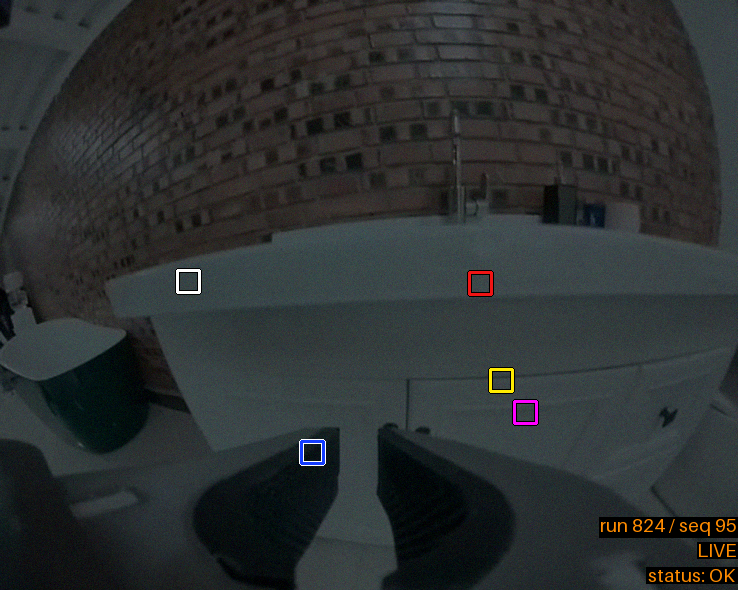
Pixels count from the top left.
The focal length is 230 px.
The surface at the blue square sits 8 cm from the camera.
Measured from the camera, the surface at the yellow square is 21 cm away.
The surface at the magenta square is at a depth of 22 cm.
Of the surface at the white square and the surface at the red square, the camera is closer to the surface at the red square.
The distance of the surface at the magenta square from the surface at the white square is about 37 cm.
